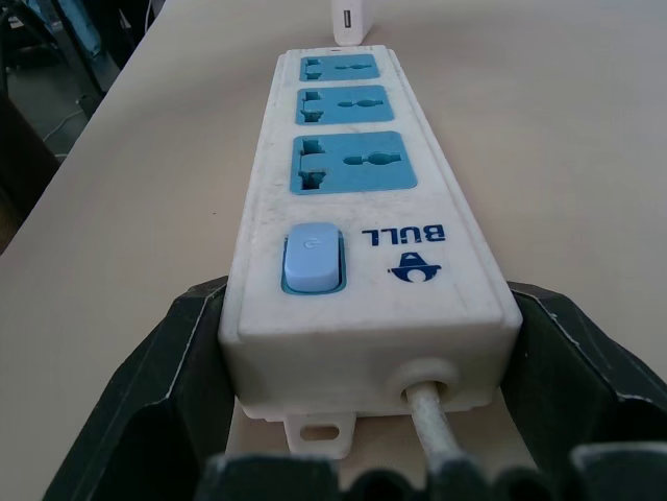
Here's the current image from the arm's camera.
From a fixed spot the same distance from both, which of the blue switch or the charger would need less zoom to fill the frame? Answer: the charger
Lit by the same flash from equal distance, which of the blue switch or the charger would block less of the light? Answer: the blue switch
